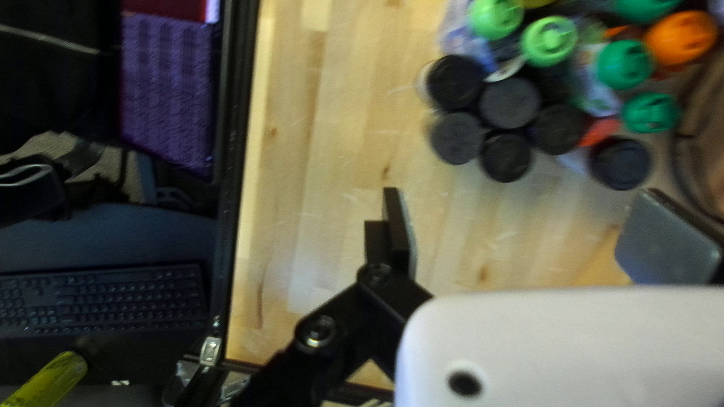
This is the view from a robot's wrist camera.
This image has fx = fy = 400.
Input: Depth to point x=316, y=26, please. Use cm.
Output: 41.7 centimetres or so.
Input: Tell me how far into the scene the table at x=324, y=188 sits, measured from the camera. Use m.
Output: Looks like 0.466 metres.
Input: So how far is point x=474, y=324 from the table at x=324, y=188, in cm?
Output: approx 38.8 centimetres
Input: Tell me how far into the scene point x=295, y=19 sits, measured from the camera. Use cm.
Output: Estimated at 41.6 centimetres.
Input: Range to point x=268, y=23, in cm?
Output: Approximately 41.9 centimetres.
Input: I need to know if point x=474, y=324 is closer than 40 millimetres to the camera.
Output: No
